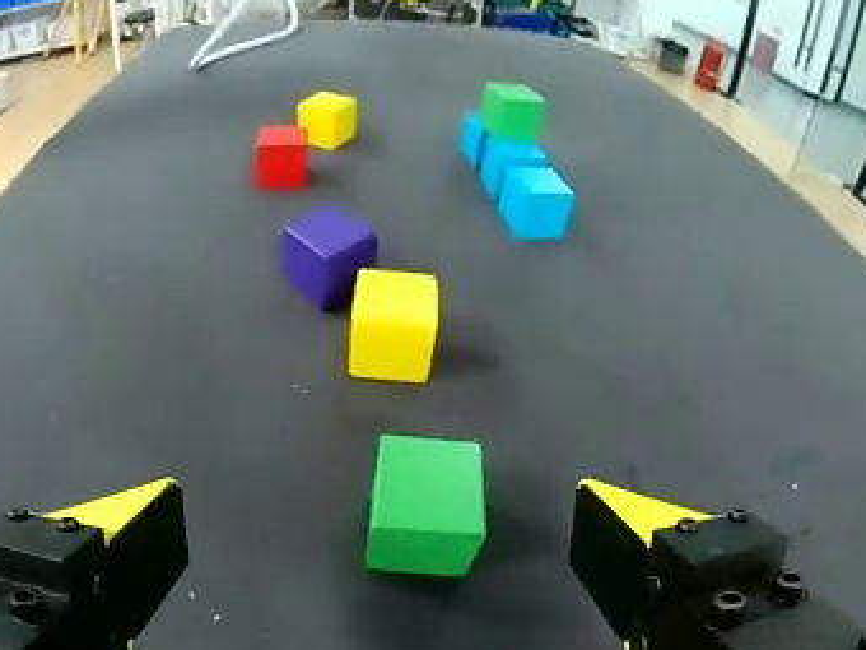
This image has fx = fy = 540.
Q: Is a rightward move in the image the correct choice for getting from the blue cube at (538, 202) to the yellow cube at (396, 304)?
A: no
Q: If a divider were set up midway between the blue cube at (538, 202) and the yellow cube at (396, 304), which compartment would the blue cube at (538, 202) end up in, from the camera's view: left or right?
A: right
